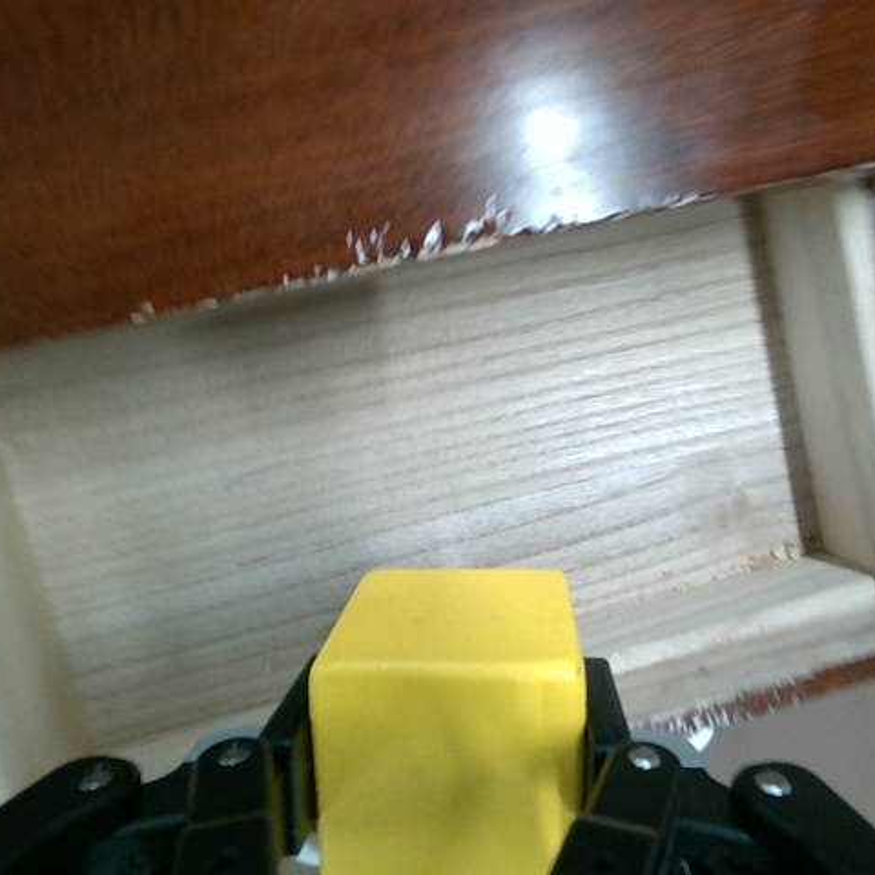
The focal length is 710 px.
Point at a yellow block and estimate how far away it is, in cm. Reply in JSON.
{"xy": [445, 675], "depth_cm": 12.5}
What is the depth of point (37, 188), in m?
0.176
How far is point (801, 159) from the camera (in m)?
0.197
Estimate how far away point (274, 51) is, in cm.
18.0
